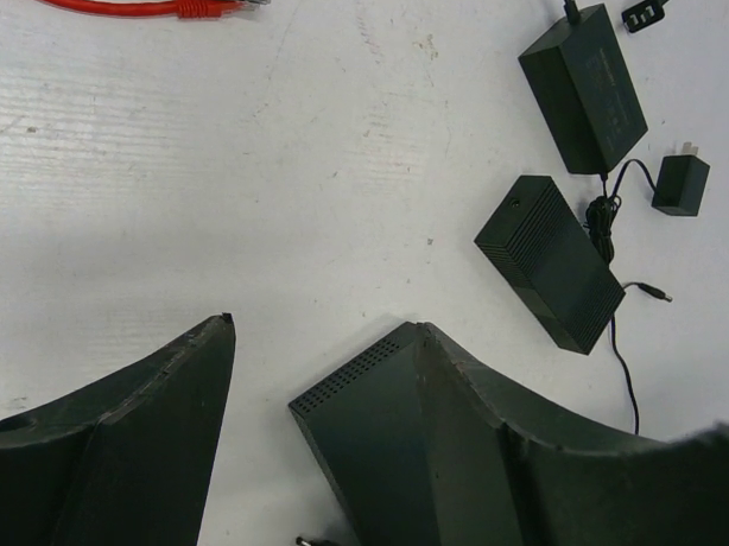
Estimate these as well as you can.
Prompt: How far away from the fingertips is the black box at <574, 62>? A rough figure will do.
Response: 30 centimeters

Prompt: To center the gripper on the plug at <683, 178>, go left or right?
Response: right

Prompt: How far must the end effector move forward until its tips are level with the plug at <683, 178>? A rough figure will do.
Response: 27 centimeters

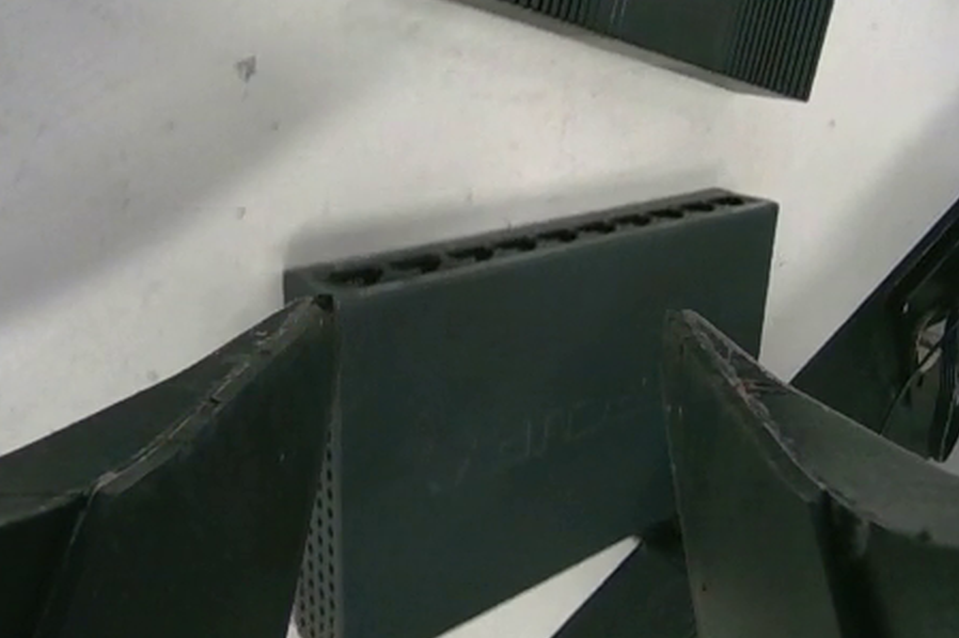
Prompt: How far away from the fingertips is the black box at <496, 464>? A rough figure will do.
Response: 10 centimeters

